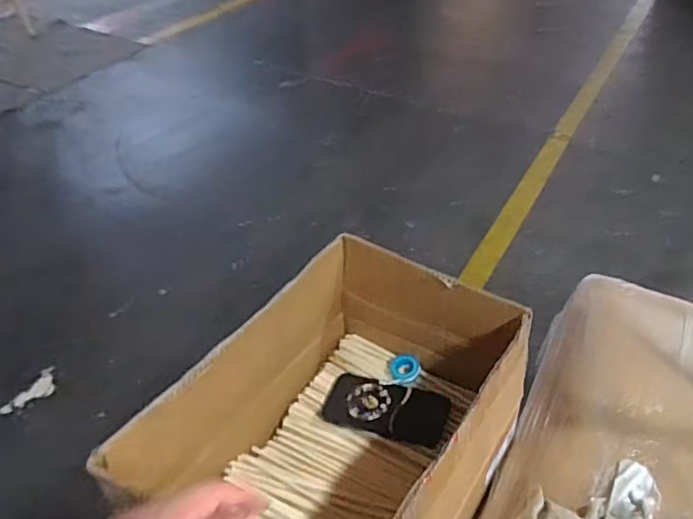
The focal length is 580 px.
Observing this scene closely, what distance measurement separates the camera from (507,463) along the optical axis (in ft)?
2.513

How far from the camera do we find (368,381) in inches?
32.44

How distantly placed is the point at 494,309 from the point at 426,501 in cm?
25.6

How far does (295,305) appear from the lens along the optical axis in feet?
2.493

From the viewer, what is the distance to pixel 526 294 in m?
2.016

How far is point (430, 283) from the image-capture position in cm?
73.5

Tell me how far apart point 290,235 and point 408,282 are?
174.6 cm

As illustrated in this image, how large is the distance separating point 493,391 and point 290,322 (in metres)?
0.287

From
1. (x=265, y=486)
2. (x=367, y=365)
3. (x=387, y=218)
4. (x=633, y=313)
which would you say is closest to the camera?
(x=265, y=486)

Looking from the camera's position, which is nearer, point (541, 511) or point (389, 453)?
point (541, 511)

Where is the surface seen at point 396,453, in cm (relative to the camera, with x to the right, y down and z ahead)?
(6.8, 25.9, 74.5)

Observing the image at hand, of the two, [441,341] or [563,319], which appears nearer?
[441,341]

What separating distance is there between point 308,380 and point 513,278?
1.499 metres

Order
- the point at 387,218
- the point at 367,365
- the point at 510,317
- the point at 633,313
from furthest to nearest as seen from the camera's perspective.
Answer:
1. the point at 387,218
2. the point at 633,313
3. the point at 367,365
4. the point at 510,317

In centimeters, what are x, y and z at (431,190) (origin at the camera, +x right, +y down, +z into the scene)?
(42.3, -31.7, 280.5)

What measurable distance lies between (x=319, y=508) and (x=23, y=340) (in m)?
1.683

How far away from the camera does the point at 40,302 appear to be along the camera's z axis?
7.528 ft

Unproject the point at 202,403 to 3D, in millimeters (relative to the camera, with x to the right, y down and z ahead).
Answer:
(-150, 162, 667)

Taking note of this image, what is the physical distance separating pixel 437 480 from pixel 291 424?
0.334 meters

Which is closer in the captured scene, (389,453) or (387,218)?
(389,453)

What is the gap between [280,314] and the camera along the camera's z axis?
737 mm

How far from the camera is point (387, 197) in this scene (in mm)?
2715

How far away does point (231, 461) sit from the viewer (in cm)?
77.3
